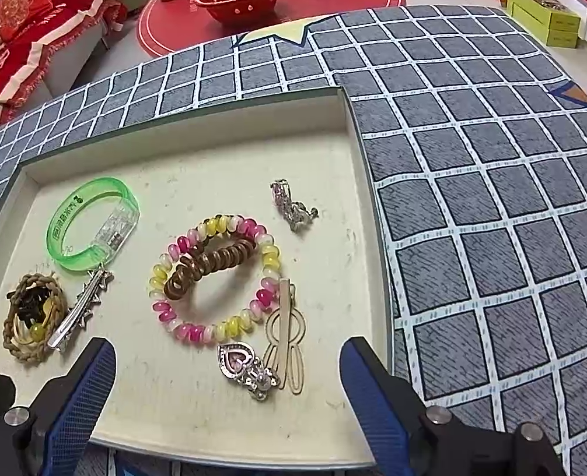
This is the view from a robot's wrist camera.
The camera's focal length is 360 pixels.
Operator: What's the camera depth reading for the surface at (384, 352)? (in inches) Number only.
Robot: 5.5
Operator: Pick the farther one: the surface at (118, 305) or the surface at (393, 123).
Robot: surface at (393, 123)
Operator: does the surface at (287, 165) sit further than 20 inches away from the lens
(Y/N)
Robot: N
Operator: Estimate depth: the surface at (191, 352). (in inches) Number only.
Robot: 6.8
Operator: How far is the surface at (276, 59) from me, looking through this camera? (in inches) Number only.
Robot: 12.3
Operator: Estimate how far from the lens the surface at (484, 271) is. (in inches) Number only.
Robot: 6.8
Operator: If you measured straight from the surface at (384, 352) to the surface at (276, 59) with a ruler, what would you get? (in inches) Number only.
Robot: 11.1
